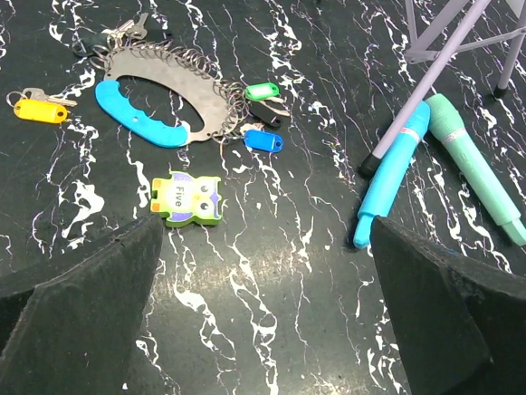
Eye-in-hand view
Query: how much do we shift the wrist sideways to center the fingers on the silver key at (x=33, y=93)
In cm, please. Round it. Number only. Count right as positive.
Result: -25
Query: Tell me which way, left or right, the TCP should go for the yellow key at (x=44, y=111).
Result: left
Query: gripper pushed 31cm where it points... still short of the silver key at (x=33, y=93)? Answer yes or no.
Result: No.
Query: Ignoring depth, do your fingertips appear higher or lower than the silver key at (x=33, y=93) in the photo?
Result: Lower.
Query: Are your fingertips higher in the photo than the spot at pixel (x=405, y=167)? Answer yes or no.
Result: No.
